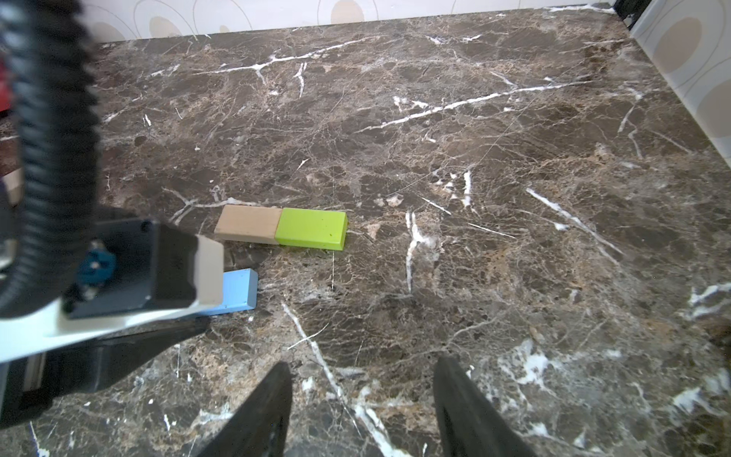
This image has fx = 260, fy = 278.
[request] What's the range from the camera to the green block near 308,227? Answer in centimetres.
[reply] 22.6 cm.
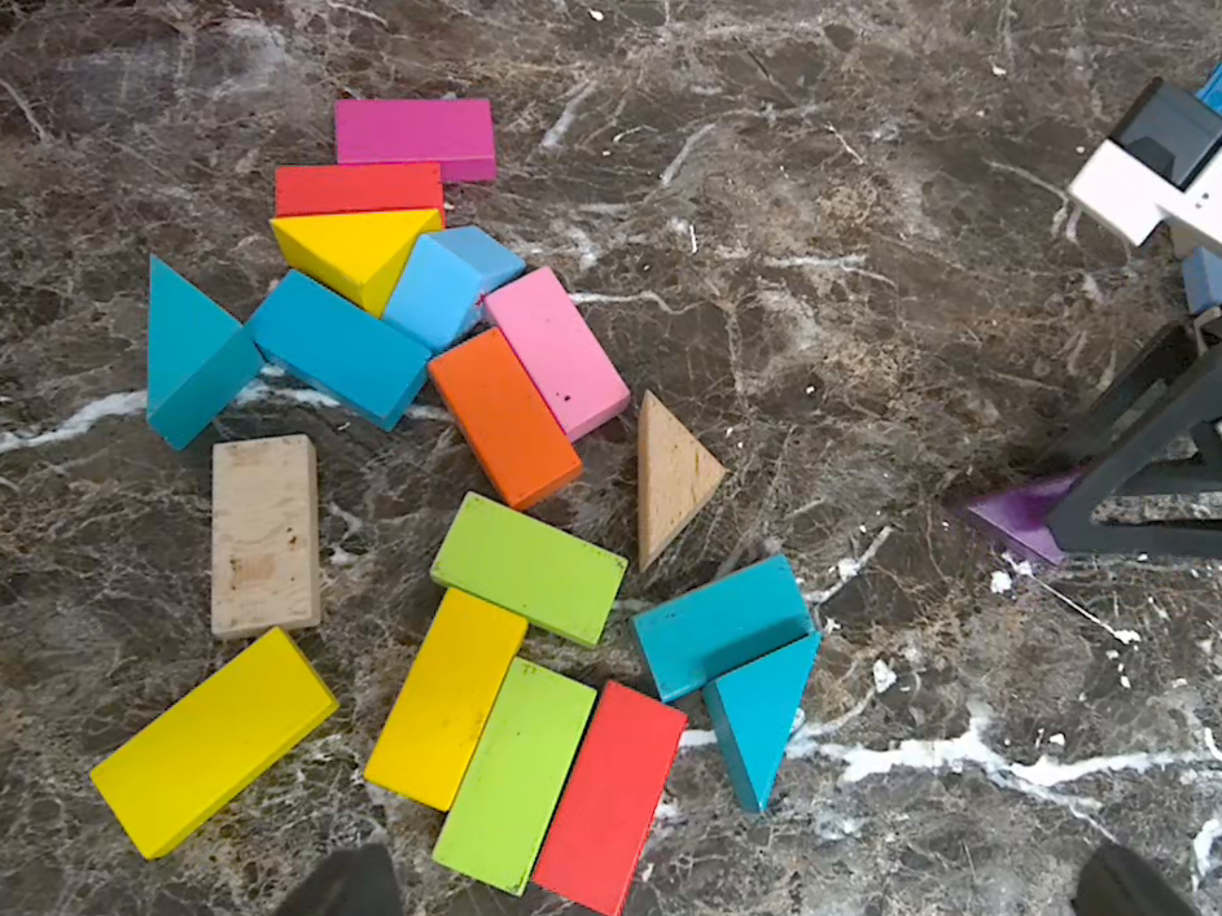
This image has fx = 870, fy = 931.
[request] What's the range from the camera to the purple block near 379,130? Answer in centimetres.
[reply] 34.7 cm.
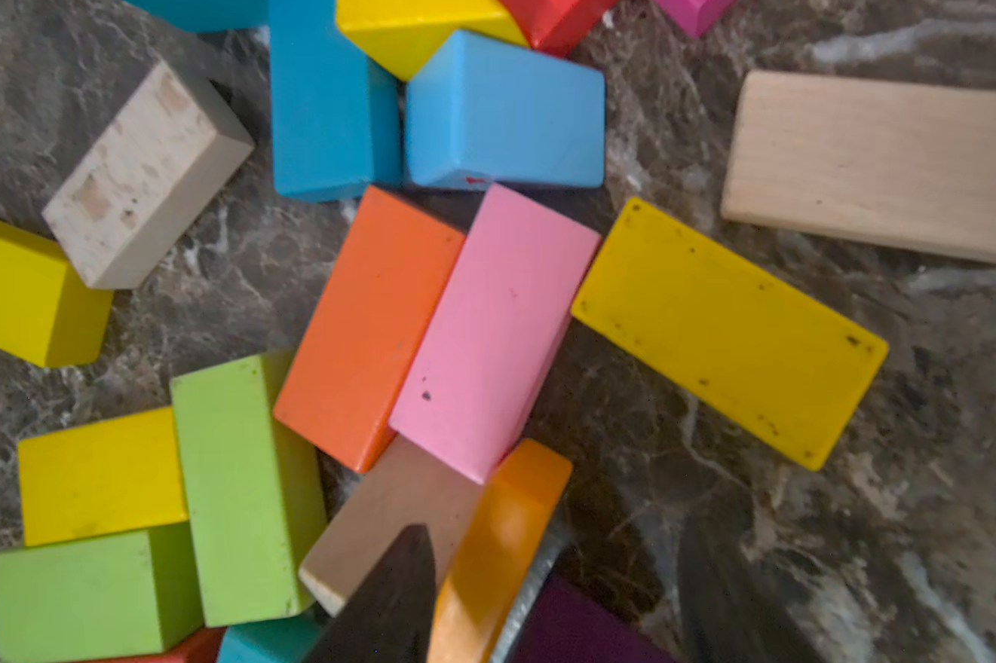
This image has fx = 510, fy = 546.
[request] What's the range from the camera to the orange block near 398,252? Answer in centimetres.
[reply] 12.4 cm.
